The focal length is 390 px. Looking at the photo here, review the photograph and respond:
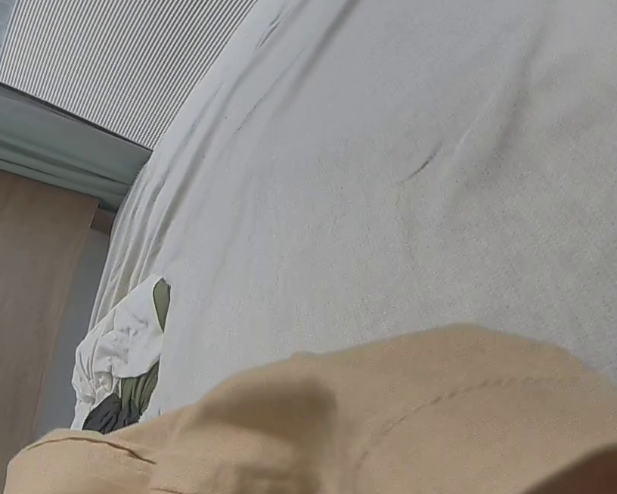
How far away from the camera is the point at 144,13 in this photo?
1.046 m

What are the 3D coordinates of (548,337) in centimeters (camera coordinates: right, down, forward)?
(8.7, 3.0, 12.5)

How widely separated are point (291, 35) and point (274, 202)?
0.977 ft

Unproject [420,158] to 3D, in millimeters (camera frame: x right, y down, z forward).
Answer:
(63, -52, 220)

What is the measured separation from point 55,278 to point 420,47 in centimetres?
119.6

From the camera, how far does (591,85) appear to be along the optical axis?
146 millimetres

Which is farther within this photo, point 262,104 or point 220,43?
point 220,43

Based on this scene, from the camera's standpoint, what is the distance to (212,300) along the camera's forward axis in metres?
0.391

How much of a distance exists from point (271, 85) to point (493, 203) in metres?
0.386

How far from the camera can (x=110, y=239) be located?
129.0cm

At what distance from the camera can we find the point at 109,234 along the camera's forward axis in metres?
1.390

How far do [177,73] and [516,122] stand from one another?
1.236 meters

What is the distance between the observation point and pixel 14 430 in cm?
75.4

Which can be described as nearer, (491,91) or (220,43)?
(491,91)

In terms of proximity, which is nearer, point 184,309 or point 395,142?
point 395,142

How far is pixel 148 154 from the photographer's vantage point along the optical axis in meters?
1.301

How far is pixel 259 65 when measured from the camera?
57.6cm

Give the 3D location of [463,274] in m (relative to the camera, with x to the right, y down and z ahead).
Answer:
(0.069, 0.011, 0.167)

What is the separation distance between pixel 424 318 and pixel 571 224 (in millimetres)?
76

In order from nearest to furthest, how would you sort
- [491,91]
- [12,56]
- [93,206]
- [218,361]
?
1. [491,91]
2. [218,361]
3. [12,56]
4. [93,206]

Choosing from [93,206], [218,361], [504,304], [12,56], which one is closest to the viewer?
[504,304]

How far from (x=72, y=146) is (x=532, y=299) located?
1402 mm

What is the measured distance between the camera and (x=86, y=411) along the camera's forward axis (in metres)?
0.554
